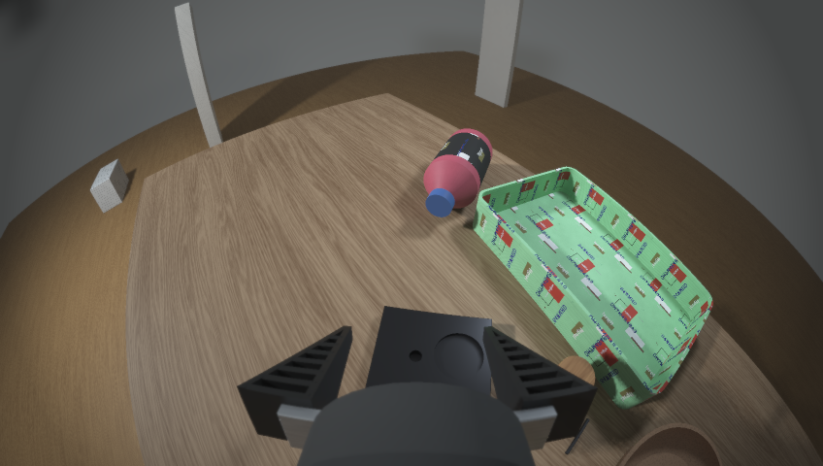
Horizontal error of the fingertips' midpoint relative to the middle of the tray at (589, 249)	9.1 in
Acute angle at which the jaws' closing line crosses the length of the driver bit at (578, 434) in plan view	45°
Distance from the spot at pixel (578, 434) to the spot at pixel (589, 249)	8.7 in
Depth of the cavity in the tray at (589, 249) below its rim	1.6 in
